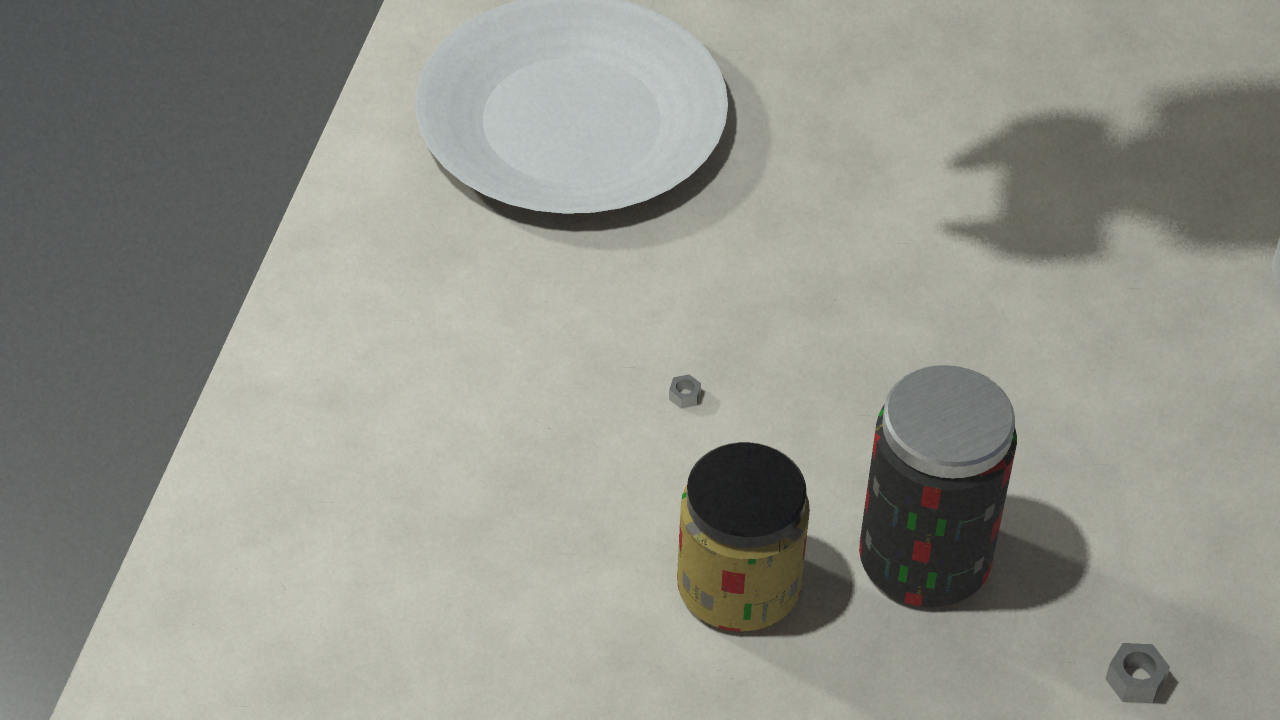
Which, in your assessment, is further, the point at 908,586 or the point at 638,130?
the point at 638,130

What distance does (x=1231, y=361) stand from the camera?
5.929 ft

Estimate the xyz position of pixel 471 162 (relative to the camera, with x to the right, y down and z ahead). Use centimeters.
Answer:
(-12.0, -14.1, 189.5)

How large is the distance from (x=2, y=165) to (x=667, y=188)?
1103mm

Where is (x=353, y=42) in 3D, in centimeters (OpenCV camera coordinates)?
(-30.9, -34.2, 286.5)

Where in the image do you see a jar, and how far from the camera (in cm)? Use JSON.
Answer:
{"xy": [742, 536], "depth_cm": 157.9}

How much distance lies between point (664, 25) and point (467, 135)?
17.8 cm

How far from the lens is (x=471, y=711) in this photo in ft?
5.30

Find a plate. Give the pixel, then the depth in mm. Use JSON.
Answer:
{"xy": [571, 104], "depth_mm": 1949}

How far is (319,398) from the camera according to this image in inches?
69.69

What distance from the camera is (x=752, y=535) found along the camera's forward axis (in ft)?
5.18

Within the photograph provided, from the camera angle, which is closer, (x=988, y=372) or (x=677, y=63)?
(x=988, y=372)

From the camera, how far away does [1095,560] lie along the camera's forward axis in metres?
1.70

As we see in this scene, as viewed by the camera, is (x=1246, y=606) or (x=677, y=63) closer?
(x=1246, y=606)

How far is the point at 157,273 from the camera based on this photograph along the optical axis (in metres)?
2.65

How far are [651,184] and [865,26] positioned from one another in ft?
0.81

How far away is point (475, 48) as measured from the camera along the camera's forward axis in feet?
6.46

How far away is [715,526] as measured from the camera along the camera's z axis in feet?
5.19

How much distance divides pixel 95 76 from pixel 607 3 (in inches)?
39.34
